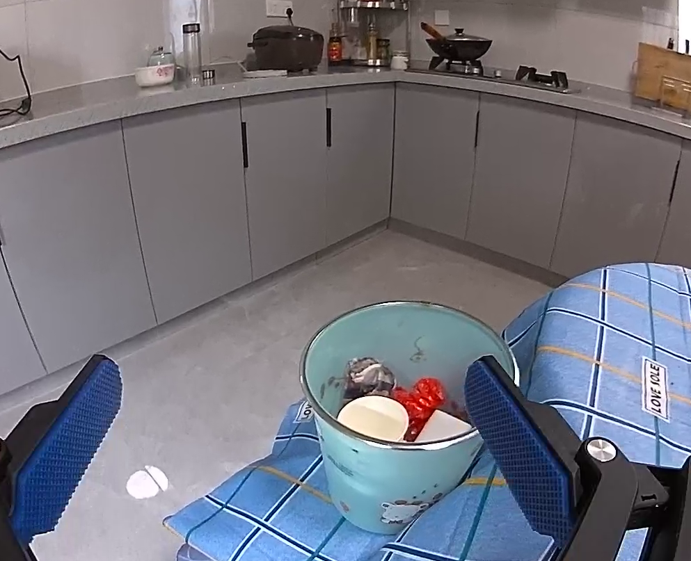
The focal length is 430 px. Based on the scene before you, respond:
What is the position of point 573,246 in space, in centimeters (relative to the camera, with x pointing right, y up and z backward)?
(91.4, 11.5, -153.8)

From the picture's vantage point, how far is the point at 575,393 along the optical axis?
356 millimetres

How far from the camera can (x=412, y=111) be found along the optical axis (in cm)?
177.5

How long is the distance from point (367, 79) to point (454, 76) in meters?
0.37

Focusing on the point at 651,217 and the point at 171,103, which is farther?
the point at 651,217

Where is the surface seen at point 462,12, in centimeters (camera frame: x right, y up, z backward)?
(67.1, 139.7, -190.7)

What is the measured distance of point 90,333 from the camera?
1089mm

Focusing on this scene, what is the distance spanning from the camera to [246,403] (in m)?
1.14

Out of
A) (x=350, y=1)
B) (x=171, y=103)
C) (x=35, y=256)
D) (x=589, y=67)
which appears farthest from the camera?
(x=350, y=1)

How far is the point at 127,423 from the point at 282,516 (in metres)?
0.74

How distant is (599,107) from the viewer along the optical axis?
1.25m

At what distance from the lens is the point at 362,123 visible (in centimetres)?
168.3

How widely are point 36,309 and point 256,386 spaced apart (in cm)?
65.9

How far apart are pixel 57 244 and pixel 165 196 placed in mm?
343

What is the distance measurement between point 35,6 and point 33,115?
628 mm

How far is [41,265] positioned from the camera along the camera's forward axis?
90.2 cm

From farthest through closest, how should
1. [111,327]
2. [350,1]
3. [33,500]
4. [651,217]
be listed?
1. [350,1]
2. [651,217]
3. [111,327]
4. [33,500]

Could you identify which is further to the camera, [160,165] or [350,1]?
[350,1]

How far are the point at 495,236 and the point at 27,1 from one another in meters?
2.07

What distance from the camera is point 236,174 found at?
1299 mm

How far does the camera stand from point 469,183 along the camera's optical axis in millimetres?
1744

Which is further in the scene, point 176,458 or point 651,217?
point 651,217

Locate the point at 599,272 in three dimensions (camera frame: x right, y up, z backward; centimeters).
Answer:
(37.6, 0.3, -55.5)
